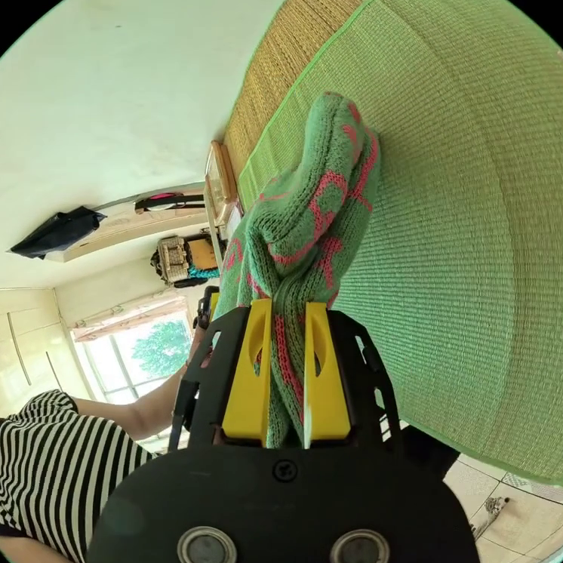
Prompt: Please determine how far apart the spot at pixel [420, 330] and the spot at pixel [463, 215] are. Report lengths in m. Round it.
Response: 0.18 metres

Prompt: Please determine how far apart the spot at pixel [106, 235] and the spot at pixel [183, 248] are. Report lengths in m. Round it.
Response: 1.03 metres

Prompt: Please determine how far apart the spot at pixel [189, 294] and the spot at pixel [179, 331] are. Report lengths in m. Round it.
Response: 0.75 metres

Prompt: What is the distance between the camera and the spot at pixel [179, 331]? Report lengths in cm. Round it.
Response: 364 centimetres

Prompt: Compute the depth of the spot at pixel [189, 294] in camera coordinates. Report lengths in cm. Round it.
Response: 355 centimetres

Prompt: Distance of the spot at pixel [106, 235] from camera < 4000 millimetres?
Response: yep

